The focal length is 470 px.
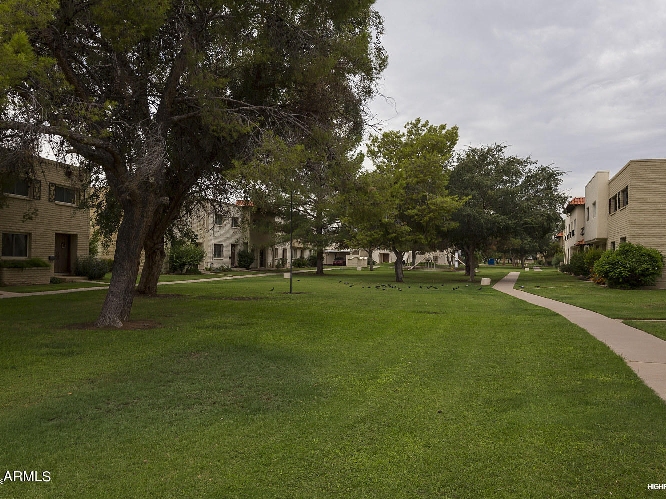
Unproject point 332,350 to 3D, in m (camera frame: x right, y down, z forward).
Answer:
(-0.01, 1.76, 8.13)

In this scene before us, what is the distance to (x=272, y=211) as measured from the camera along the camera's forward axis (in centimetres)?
3613

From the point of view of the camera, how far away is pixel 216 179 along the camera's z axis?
13954 millimetres

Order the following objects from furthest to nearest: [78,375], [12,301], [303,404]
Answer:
1. [12,301]
2. [78,375]
3. [303,404]

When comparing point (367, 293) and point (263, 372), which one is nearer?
point (263, 372)

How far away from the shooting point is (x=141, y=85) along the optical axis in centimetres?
1088

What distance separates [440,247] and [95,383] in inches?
1508

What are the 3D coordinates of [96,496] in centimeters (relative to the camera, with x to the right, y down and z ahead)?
(-162, 170, 324)

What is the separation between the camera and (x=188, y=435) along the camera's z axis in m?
4.30

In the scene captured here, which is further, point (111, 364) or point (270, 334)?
point (270, 334)

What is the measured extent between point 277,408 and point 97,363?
3.50 meters

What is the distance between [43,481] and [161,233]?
13.2 m

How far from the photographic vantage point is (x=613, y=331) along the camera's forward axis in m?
10.2

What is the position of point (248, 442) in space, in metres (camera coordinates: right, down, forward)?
(-0.75, 1.71, 4.13)

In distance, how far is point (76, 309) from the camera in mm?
13247

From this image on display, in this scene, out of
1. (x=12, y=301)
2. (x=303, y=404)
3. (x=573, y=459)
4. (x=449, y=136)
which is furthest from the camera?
(x=449, y=136)

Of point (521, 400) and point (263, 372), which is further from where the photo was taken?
point (263, 372)

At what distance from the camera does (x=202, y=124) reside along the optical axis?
11.7 metres

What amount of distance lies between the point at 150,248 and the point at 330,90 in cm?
893

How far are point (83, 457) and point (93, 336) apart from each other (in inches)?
230

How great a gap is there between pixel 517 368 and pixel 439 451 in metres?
3.42

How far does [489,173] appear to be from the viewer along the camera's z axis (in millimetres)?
32916

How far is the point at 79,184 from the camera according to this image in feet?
63.0
